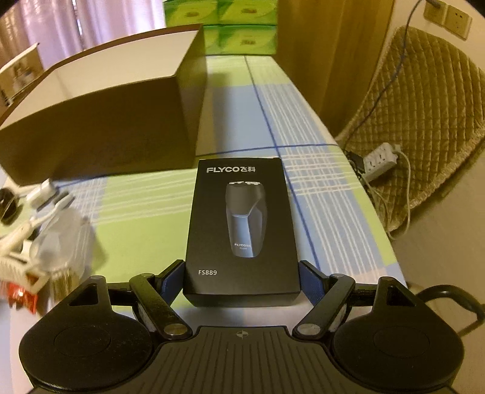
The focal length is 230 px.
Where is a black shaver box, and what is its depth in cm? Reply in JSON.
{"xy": [241, 260], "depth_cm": 14.0}
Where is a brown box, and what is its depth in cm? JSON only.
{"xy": [120, 107], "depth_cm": 17.6}
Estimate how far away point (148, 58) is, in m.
0.329
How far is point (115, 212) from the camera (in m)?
0.230
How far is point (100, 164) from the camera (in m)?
0.238
